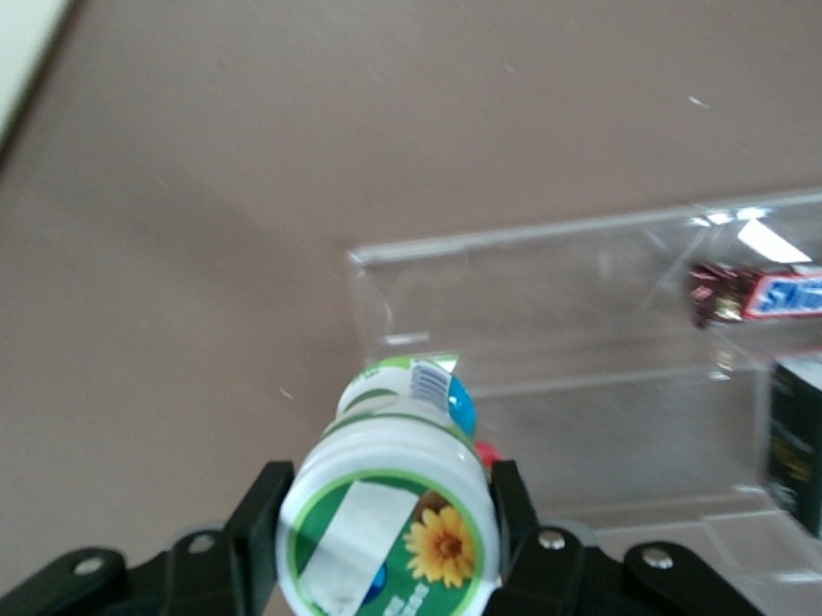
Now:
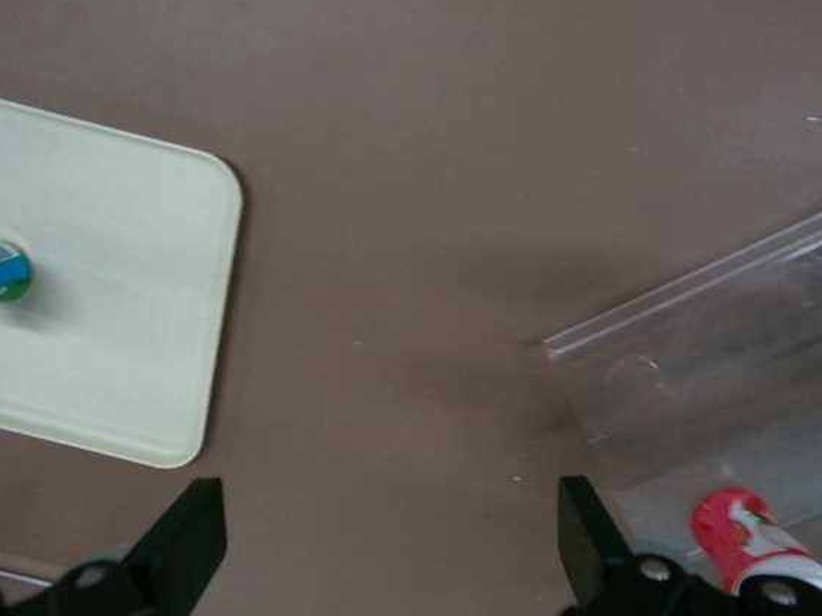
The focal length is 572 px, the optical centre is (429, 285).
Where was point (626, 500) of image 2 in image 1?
hidden
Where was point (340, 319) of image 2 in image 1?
[149, 149]
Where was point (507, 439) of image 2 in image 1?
[287, 345]
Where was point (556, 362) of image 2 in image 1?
[363, 275]
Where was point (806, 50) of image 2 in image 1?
[708, 26]
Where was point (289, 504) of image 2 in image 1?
[31, 342]
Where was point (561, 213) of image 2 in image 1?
[413, 111]
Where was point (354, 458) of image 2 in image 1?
[117, 312]
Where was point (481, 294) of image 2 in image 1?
[305, 172]
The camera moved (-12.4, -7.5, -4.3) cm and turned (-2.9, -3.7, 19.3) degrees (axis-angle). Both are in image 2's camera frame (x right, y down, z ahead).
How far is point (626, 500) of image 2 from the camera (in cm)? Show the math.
In image 1: hidden, so can't triangulate
Estimated depth ≈ 47.3 cm
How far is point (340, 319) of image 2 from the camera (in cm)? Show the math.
In image 1: (149, 149)
Lens distortion: small
With the camera's turn undone = (149, 149) rotated by (2.9, 3.7, -19.3) degrees = (158, 216)
Shift in x = 158 − 340 = -182 px
Pixels from centre = 158 − 429 = -271 px
Depth = (focal length × move right − pixels from centre × move ahead) / shift = (572 × (-12.4) − (-271) × (-4.3)) / (-182) = (-7092.8 − 1165.3) / (-182) = -8258.1 / (-182) = 45.4 cm
